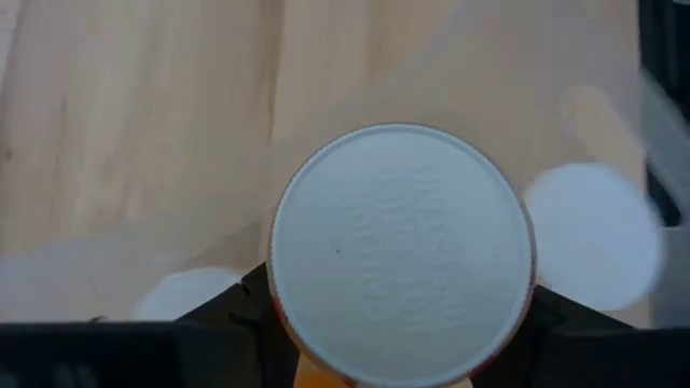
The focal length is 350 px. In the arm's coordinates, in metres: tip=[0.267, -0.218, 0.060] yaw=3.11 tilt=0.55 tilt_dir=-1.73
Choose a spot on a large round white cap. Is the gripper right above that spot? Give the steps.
Large round white cap: at (401, 253)
Where the gripper would land: (379, 258)
Offset right in the image ≈ -0.004 m
Offset up in the image ≈ -0.001 m
Image right, in the arm's axes = (cos(yaw), sin(yaw)) = (cos(3.11), sin(3.11)) = (-1.000, 0.032)
Image up, in the arm's axes = (-sin(yaw), cos(yaw)) = (-0.032, -1.000)
Move = offset right · image right + offset up · image up = -0.004 · (-1.000, 0.032) + (-0.001) · (-0.032, -1.000) = (0.004, 0.001) m
Target = tip + move = (0.267, -0.218) + (0.004, 0.001) = (0.271, -0.217) m
Distance to move = √(0.004² + 0.001²) = 0.004 m
Lined up (within 0.02 m)? 0.004 < 0.02, so yes
